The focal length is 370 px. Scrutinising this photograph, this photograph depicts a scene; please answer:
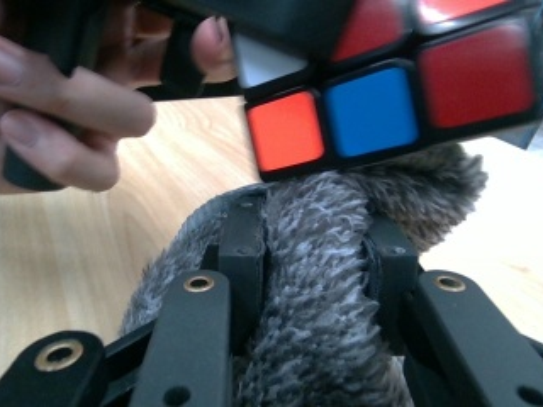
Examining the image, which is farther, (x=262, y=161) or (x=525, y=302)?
(x=525, y=302)

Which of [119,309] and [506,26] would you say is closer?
[506,26]

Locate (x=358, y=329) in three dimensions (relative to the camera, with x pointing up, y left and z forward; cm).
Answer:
(-2.4, -1.7, 7.0)

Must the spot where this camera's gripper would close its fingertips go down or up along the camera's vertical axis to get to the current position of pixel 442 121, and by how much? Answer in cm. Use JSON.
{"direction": "up", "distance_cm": 2.4}

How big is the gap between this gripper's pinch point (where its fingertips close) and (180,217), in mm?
160

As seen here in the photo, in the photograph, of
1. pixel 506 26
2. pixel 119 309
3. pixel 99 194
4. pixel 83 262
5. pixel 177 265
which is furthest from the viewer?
pixel 99 194

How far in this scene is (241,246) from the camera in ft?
0.253

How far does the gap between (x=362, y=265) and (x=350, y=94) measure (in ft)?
0.118

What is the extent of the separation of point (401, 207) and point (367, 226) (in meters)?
0.013

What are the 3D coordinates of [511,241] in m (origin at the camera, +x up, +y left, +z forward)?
(-0.029, -0.184, 0.281)

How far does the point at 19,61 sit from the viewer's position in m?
0.115

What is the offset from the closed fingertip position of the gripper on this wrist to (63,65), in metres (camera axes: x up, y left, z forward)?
(0.053, 0.079, 0.011)

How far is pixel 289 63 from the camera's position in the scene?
0.076m

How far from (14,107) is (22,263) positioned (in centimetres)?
10.5

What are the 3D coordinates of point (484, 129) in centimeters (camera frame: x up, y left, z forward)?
(1.5, -4.3, 7.5)

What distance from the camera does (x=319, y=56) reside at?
0.072 m

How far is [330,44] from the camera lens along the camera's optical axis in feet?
0.231

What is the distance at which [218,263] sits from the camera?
3.24 inches

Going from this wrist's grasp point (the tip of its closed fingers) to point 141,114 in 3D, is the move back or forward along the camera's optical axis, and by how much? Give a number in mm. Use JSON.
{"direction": "forward", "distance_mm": 32}

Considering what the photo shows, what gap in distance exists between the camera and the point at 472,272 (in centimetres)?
24.5

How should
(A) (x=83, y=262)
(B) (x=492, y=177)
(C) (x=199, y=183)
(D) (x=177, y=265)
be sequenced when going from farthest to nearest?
(B) (x=492, y=177) → (C) (x=199, y=183) → (A) (x=83, y=262) → (D) (x=177, y=265)

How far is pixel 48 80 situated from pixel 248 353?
110mm

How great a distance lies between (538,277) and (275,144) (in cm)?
25.5

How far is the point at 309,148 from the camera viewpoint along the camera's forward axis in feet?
0.268

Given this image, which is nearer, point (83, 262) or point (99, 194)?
point (83, 262)

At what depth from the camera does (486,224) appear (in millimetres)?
298

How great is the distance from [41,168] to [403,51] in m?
0.127
